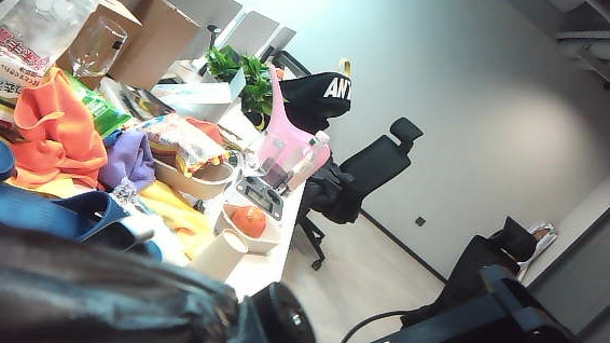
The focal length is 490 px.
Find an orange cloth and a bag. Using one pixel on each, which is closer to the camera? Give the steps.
Orange cloth: at (63, 147), depth ≈ 77.6 cm
Bag: at (327, 190), depth ≈ 324.3 cm
Comparison: 77.6 < 324.3
Closer: orange cloth
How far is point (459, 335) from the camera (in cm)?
37.6
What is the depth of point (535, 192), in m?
5.152
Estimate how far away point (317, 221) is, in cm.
405.6
